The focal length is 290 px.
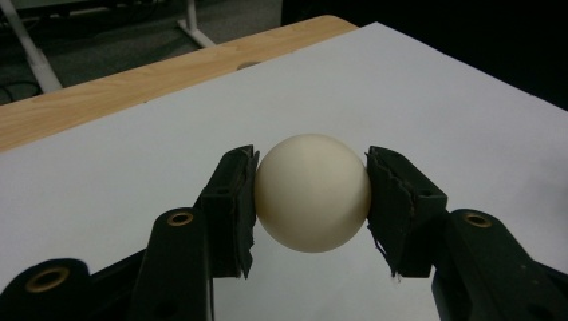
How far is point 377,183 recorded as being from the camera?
0.089 m

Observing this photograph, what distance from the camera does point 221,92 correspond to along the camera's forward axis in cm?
31.2

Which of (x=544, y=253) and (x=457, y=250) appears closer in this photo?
(x=457, y=250)

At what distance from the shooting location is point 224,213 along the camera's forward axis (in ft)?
0.240

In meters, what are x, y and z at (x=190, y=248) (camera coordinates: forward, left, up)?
(0.061, 0.020, -0.018)

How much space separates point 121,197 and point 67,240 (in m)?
0.041

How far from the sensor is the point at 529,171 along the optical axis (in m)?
0.282

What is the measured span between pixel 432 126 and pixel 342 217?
27.5 centimetres

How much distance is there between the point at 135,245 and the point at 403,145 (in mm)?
247

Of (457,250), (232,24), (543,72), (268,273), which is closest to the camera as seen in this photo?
(457,250)

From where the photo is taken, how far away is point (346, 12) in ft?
3.607

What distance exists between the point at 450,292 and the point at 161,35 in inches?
75.82

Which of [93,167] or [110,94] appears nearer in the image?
[93,167]

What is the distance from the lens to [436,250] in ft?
0.246

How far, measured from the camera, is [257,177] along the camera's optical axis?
0.310 feet

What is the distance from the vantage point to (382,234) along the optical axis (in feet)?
0.285

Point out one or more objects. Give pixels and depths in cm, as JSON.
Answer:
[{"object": "cream ball", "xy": [312, 191], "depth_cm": 8.4}]

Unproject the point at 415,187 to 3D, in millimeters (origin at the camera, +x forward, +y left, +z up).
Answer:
(73, -33, -7)
